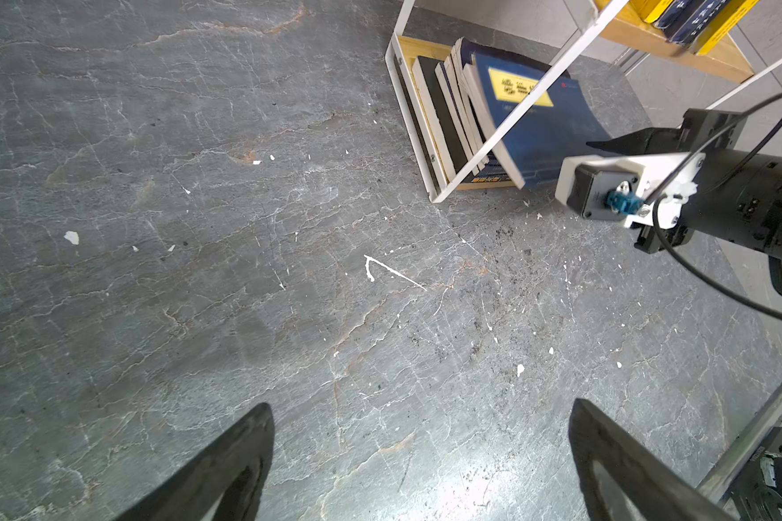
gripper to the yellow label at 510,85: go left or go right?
Right.
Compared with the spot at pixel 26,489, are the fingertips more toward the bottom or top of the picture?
Top.
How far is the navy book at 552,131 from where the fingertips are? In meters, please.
0.318 meters.
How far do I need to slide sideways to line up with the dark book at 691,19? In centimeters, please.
Right 18.3 centimeters.
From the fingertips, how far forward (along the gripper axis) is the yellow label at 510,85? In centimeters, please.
28.6 centimeters.
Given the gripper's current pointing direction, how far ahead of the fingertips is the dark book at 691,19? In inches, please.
7.1 inches.
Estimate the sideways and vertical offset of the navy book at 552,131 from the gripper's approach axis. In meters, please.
Right 0.144 meters; up 0.053 meters.
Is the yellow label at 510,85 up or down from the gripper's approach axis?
Up.
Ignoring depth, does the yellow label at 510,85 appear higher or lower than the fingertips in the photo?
Higher.
